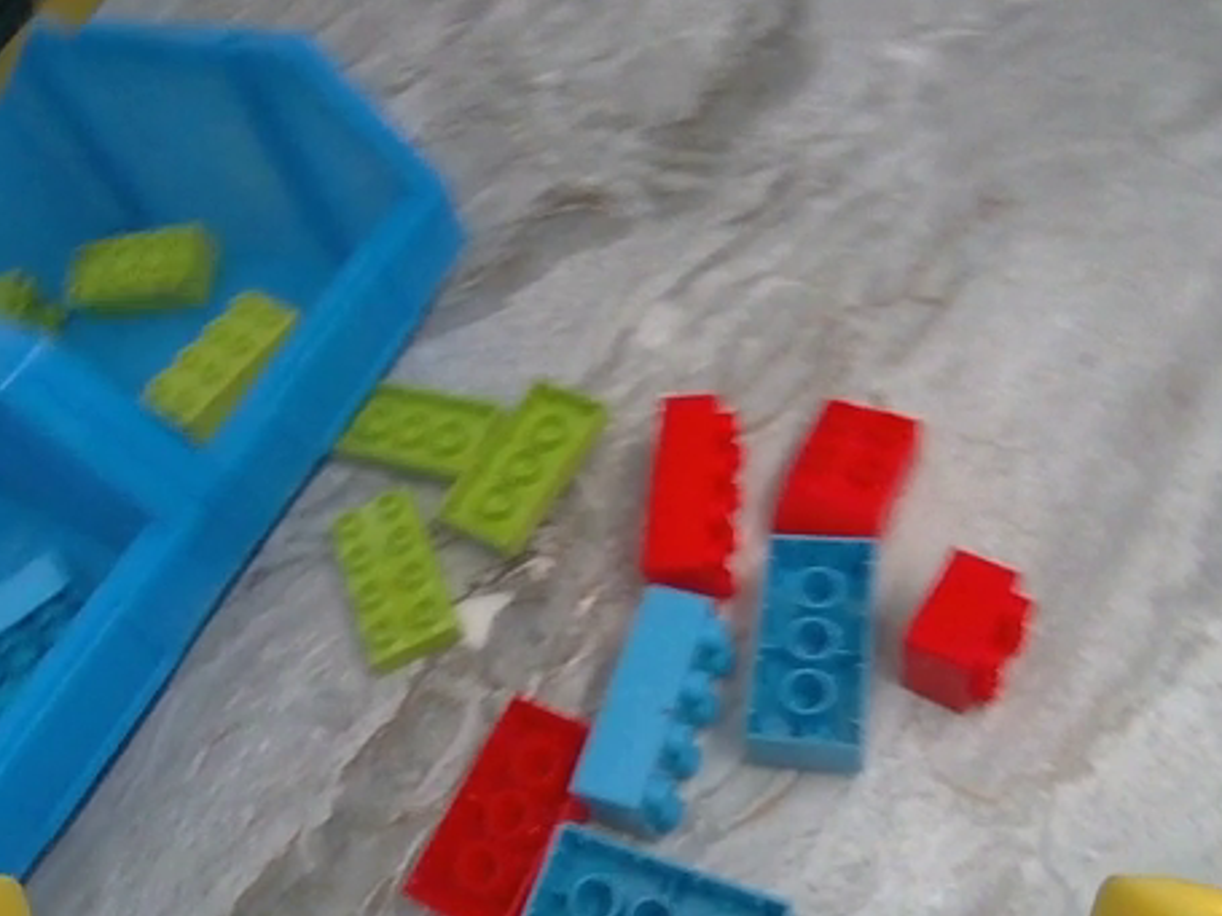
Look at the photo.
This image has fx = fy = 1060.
Which direction on screen, down or up, brings the yellow-green brick at (x=398, y=592) to the red lego at (x=476, y=868)?
down
Is the yellow-green brick at (x=398, y=592) too wide for the jaws at an opening of 6 cm? (Y/N)
N
